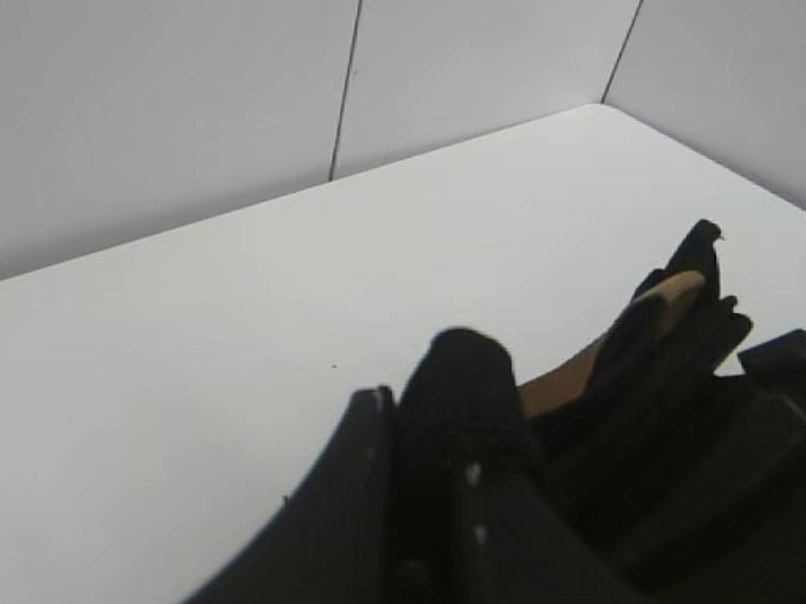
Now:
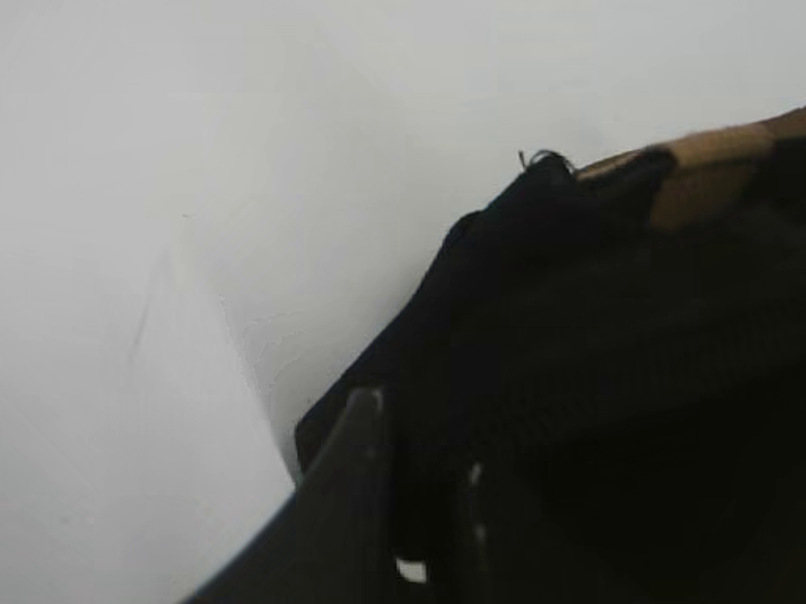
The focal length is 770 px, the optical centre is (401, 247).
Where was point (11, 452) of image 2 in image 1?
out of view
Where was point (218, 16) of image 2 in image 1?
[33, 357]
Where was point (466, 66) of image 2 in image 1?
[282, 355]
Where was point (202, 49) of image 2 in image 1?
[17, 393]
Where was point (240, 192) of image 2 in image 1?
[61, 534]
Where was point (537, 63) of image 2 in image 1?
[347, 338]
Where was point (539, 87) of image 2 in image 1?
[352, 360]
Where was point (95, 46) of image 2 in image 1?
out of view
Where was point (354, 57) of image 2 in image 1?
[173, 368]
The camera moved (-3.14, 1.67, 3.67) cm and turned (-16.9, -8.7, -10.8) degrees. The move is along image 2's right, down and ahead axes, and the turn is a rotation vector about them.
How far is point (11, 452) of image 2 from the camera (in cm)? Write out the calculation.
Match in image 1: out of view, so can't triangulate
Estimated depth ≈ 24.2 cm
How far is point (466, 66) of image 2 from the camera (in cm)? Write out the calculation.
Match in image 1: (282, 355)
Lens distortion: small
Corrected for the turn = (282, 355) rotated by (16.9, 8.7, 10.8) degrees = (403, 114)
Shift in x = 403 - 466 = -63 px
Pixels from centre = 403 - 401 = 2 px
Depth = (focal length · move right - pixels from centre · move ahead) / shift = (770 · (-3.14) - 2 · 3.67) / (-63) = (-2417.8 - 7.34) / (-63) = -2425.14 / (-63) = 38.5 cm
